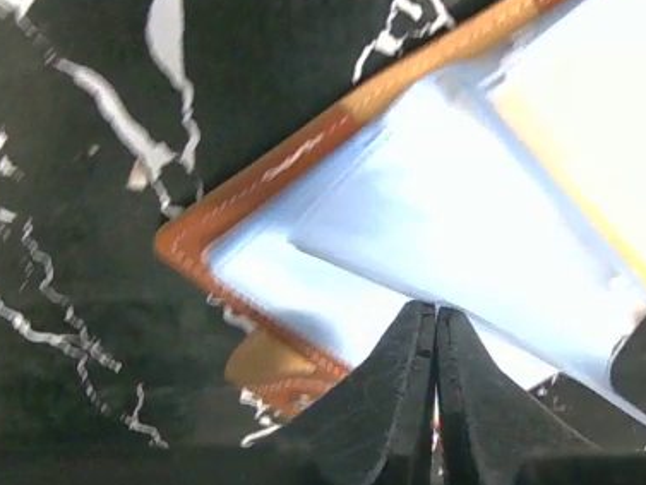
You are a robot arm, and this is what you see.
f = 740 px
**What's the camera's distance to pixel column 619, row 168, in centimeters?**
Depth: 15.6 centimeters.

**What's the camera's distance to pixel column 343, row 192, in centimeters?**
Depth: 16.9 centimeters.

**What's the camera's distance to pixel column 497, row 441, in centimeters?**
Depth: 7.9 centimeters.

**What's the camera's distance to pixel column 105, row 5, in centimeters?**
Depth: 14.3 centimeters.

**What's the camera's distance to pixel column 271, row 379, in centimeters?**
Depth: 21.3 centimeters.

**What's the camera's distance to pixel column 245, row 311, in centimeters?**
Depth: 19.6 centimeters.

